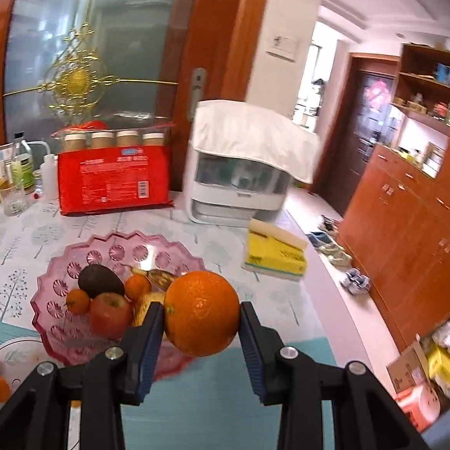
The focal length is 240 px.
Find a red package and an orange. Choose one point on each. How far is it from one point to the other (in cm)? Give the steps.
Red package: at (108, 178), depth ≈ 52.2 cm
Orange: at (202, 315), depth ≈ 10.3 cm
Difference in the image plane ≈ 29.6 cm
Depth difference = 52.2 - 10.3 = 41.9 cm
Total distance = √(difference in the image plane² + depth difference²) = √(29.6² + 41.9²) = 51.3 cm
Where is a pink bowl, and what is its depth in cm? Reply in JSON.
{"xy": [67, 336], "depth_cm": 27.1}
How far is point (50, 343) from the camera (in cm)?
22.9
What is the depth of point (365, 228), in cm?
171.6
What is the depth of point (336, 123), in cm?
241.3
